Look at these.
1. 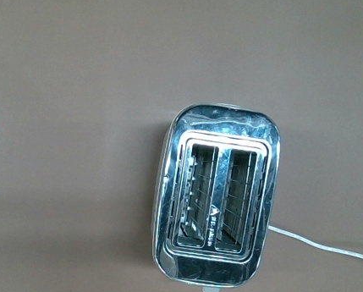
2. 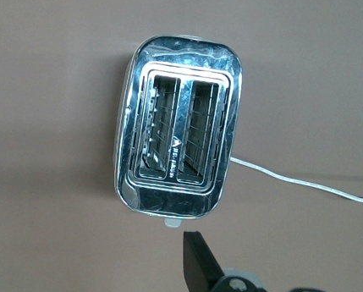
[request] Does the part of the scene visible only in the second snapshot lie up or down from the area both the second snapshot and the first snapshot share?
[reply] down
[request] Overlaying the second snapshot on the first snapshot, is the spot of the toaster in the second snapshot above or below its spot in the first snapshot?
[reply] above
